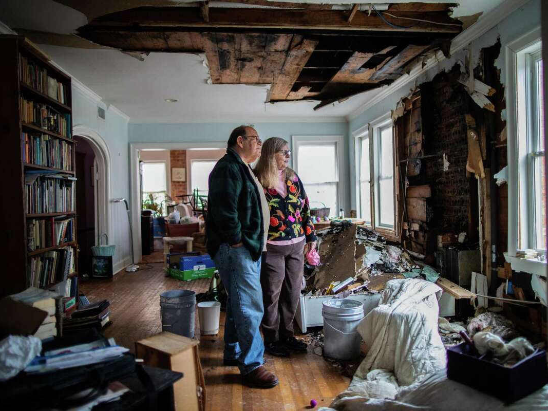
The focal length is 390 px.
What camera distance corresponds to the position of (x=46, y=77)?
3.50m

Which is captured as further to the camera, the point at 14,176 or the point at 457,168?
the point at 457,168

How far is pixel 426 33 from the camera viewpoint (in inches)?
133

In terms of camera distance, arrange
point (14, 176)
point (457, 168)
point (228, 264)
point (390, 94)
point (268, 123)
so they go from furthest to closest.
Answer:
point (268, 123) > point (390, 94) > point (457, 168) > point (14, 176) > point (228, 264)

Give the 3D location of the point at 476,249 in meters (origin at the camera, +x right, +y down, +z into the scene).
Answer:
(1.75, 0.38, 3.36)

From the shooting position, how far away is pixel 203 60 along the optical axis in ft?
13.5

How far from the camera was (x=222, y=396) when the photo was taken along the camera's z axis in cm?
224

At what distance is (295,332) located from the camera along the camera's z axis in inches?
130

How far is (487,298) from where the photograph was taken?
3.17 m

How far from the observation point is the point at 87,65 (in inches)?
169

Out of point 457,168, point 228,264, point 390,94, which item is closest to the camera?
point 228,264

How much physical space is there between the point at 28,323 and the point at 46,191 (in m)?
2.32

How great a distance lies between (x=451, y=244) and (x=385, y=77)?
2.21 metres

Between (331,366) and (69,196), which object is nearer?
(331,366)

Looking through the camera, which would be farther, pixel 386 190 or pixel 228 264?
pixel 386 190

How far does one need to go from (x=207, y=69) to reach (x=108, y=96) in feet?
6.44

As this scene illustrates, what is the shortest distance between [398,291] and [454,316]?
2.70ft

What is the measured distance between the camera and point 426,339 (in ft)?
7.74

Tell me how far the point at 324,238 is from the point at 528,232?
1.88 m

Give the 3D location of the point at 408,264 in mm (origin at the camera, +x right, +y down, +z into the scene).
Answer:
(1349, 596, 3914)

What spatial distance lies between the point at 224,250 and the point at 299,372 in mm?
974

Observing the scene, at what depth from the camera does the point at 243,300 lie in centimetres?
229

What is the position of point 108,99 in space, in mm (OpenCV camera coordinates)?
(-2418, -1548, 5774)
